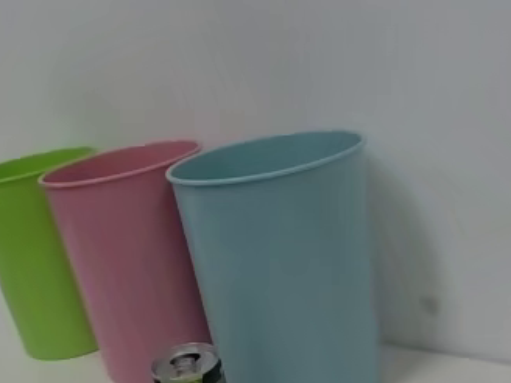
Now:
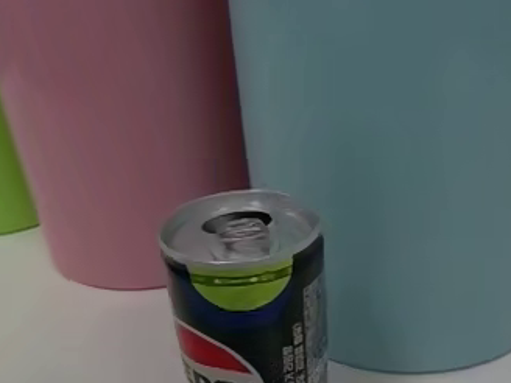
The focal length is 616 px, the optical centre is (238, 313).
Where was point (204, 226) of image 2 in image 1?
[171, 361]
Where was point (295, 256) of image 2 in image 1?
[204, 374]
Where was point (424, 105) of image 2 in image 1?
[273, 299]
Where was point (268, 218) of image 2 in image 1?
[198, 356]
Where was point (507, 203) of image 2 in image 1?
[325, 339]
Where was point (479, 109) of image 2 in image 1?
[298, 299]
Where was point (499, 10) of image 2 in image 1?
[296, 260]
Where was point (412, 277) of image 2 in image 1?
[285, 378]
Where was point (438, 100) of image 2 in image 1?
[278, 297]
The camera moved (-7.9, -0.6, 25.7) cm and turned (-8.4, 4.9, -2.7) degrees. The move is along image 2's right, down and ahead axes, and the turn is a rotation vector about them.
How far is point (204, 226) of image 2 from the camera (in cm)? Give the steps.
Same point in image 1: (171, 361)
Lens distortion: small
Corrected for the turn = (171, 361) rotated by (8.4, -4.9, 2.7) degrees = (117, 266)
Parallax in x = 117 - 204 = -87 px
Pixels from centre = 117 - 238 = -121 px
Depth = (focal length * move right - pixels from centre * move ahead) / parallax = (616 * (-7.9) - (-121) * 25.7) / (-87) = (-4866.4 - (-3109.7)) / (-87) = -1756.7 / (-87) = 20.2 cm
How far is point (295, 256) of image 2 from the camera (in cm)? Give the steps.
Same point in image 1: (204, 374)
Lens distortion: small
Corrected for the turn = (204, 374) rotated by (8.4, -4.9, 2.7) degrees = (150, 281)
Parallax in x = 150 - 295 = -145 px
Pixels from centre = 150 - 238 = -88 px
Depth = (focal length * move right - pixels from centre * move ahead) / parallax = (616 * (-7.9) - (-88) * 25.7) / (-145) = (-4866.4 - (-2261.6)) / (-145) = -2604.8 / (-145) = 18.0 cm
